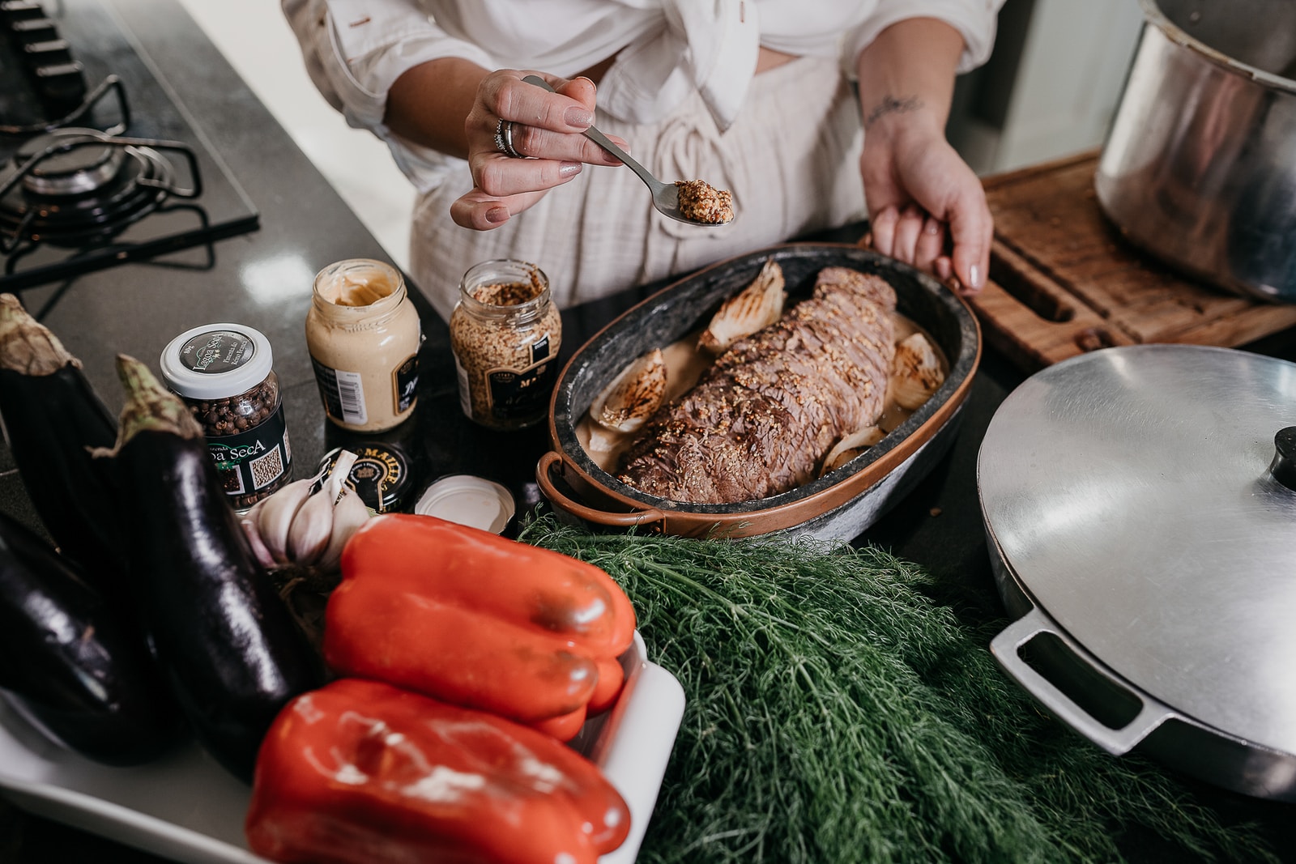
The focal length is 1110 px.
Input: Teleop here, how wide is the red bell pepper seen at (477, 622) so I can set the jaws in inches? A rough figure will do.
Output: 3 inches.
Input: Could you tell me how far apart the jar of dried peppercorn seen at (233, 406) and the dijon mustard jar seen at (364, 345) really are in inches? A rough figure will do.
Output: 4 inches.
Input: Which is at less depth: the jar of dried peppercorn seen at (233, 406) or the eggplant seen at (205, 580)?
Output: The eggplant.
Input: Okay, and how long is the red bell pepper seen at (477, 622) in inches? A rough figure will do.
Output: 5 inches.
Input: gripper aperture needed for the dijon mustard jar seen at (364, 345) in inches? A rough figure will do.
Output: 3 inches.
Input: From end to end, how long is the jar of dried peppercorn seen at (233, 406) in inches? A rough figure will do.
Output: 4 inches.
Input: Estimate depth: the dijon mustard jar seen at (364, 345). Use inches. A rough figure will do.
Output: 28 inches.
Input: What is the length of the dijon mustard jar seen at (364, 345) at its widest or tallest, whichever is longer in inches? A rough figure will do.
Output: 4 inches.
